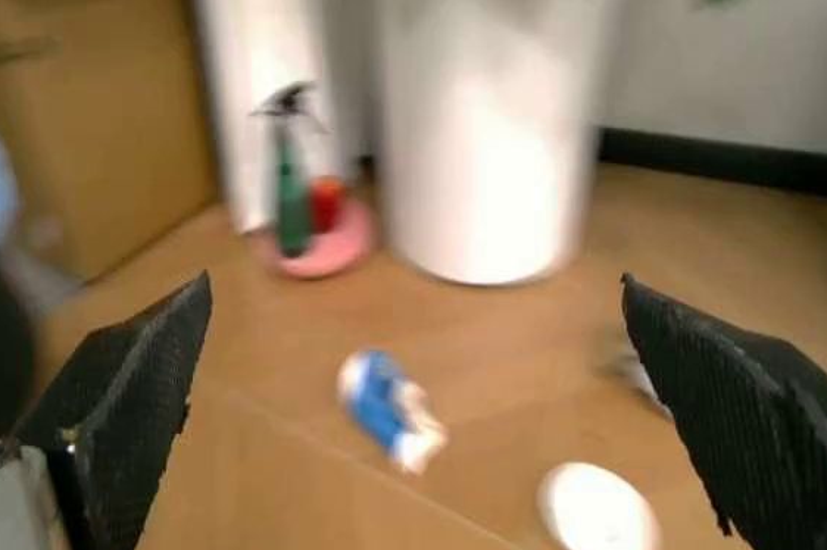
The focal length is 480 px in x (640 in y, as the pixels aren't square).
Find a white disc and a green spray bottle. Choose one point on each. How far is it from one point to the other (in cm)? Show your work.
White disc: at (596, 515), depth ~ 48.6 cm
Green spray bottle: at (292, 199), depth ~ 85.5 cm
Gap in the image plane ~ 46.8 cm
Depth gap = 85.5 - 48.6 = 36.9 cm
Total distance = sqrt(gap in the image plane**2 + depth gap**2) = sqrt(46.8**2 + 36.9**2) = 59.6 cm
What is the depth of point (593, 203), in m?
0.965
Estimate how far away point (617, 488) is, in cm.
50.0
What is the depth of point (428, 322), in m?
0.735
